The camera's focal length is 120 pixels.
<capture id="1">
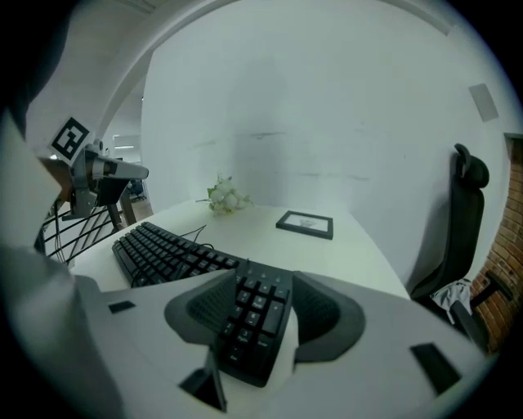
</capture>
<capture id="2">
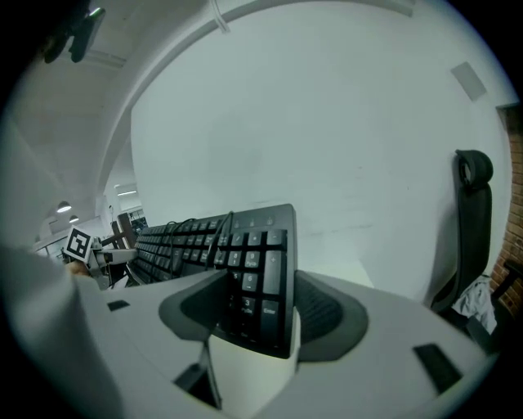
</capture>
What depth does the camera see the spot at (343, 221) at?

0.388 meters.

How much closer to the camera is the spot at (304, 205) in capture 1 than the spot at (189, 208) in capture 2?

0.105 meters.

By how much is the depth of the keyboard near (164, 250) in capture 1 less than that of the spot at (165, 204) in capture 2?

0.448 meters.

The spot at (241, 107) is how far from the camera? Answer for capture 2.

0.391 meters.

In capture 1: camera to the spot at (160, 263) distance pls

0.166 meters.

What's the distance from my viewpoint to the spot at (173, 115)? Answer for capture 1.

0.517 meters.

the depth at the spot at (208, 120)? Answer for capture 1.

0.480 meters.

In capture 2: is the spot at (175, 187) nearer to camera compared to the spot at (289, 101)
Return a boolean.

False

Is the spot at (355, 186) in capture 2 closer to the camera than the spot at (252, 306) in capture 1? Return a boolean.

False

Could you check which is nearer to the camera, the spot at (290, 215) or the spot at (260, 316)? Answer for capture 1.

The spot at (260, 316).

